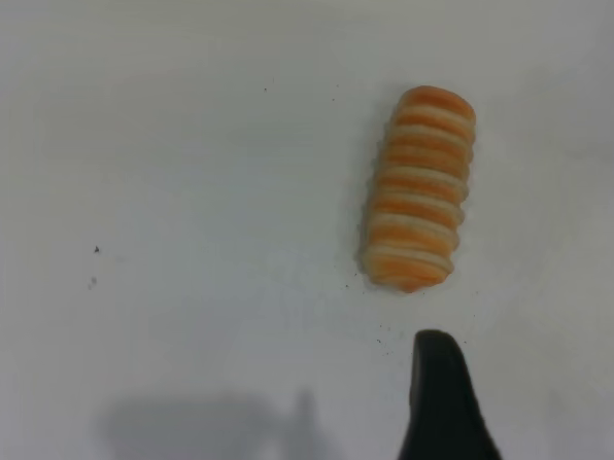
**Question:** Let me check the distance from point (273,333) to the bread @ (417,188).
**Answer:** The distance is about 135mm.

**Question:** Let me check the distance from point (241,346) to point (228,165).
**Answer:** The distance is about 127mm.

**Question:** Let me check the distance from point (603,205) to point (378,62).
**Answer:** The distance is about 200mm.

**Question:** Let me check the distance from point (106,246) to point (127,278).
**Answer:** The distance is about 25mm.

**Question:** Looking at this photo, what's the depth of the bread @ (417,188)?
**Answer:** Estimated at 414mm.

**Question:** How far back from the lens is point (228,165)?
**Answer:** It's about 444mm away.

**Question:** Looking at this photo, what's the depth of point (241,346)?
**Answer:** About 410mm.

**Question:** Depth of point (603,205) from the viewer?
**Answer:** Depth: 471mm.

